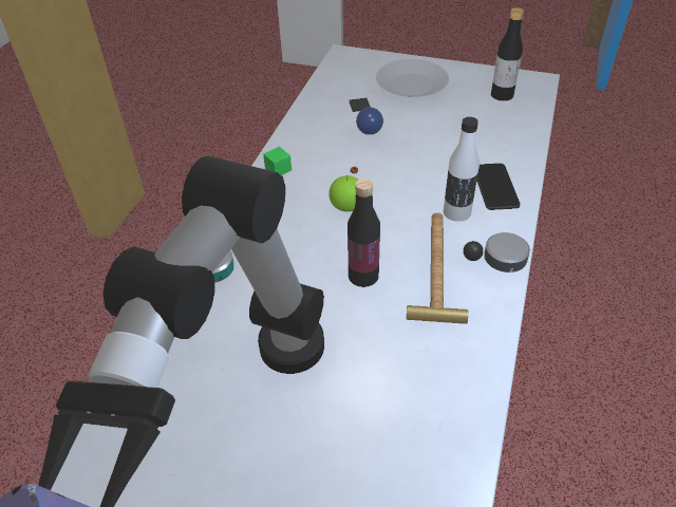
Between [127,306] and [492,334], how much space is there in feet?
2.227

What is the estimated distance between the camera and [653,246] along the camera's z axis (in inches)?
102.00

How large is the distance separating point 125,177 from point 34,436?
1.122 meters

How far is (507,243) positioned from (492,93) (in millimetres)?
593

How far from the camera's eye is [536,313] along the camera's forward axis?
2364 mm

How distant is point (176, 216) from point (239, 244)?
80.93 inches

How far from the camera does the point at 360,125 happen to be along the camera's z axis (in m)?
1.563

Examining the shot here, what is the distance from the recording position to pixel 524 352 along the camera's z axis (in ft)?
7.359

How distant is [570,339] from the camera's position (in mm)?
2277

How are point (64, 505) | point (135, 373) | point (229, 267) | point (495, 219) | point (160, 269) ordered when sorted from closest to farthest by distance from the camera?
1. point (64, 505)
2. point (135, 373)
3. point (160, 269)
4. point (229, 267)
5. point (495, 219)

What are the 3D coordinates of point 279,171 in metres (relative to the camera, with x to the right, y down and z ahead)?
(-0.135, -0.188, 1.480)

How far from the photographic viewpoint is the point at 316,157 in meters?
1.538

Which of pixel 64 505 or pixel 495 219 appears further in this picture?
pixel 495 219

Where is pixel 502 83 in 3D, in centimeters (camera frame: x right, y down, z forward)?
(42.3, -43.6, 165.9)

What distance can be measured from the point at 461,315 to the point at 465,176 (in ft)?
0.963

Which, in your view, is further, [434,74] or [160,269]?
[434,74]

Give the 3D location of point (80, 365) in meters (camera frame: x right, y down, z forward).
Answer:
(-0.896, 0.392, 2.246)

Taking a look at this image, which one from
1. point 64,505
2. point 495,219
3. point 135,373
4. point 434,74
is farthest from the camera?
point 434,74

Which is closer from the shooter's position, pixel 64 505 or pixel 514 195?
pixel 64 505

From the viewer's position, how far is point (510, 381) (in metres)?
1.086

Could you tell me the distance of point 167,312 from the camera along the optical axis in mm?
712

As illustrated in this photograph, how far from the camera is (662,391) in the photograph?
6.957 ft

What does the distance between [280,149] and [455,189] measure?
16.81 inches
